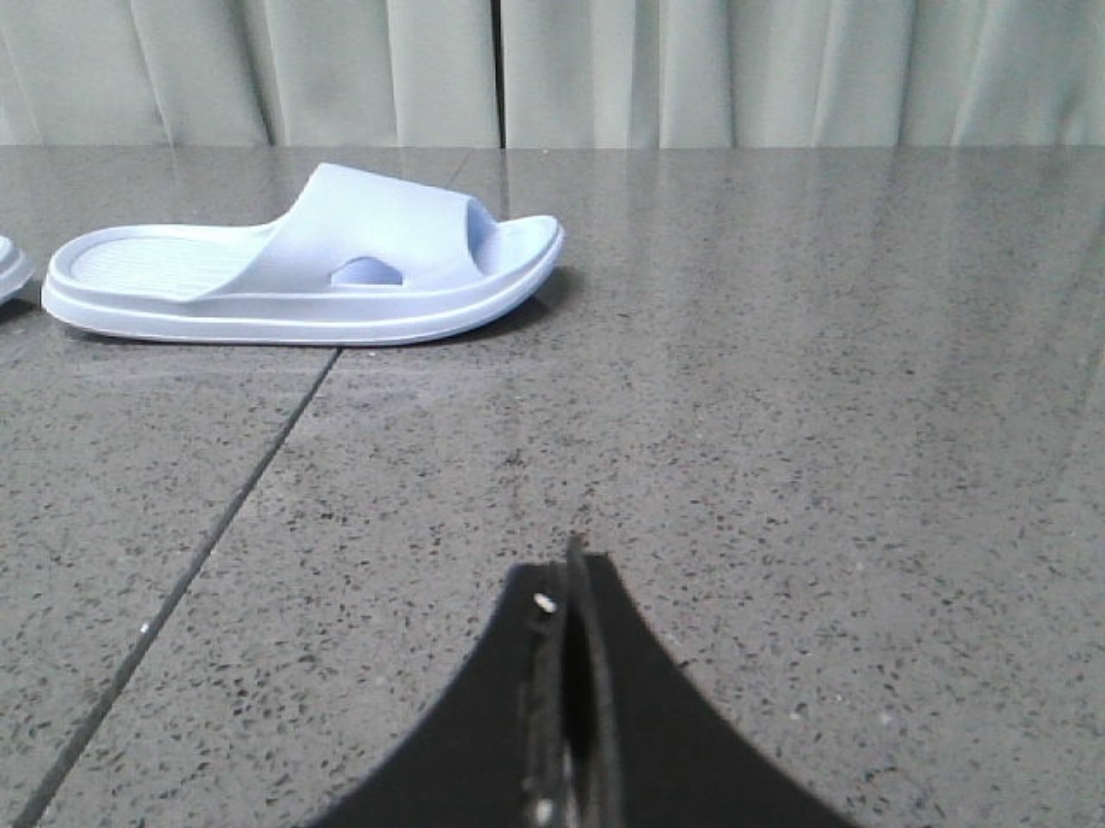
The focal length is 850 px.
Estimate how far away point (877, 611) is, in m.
0.225
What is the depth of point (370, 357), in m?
0.364
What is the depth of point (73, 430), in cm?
31.4
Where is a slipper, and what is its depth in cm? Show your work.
Position in the image: (377, 259)
Edges: (60, 249), (555, 258)
Size in the image = √((555 − 60)² + (258 − 249)²) = 495 px
True size ≈ 23.0 cm
Depth = focal length × true size / size in the image = 850 × 23.0 / 495 = 39.5 cm
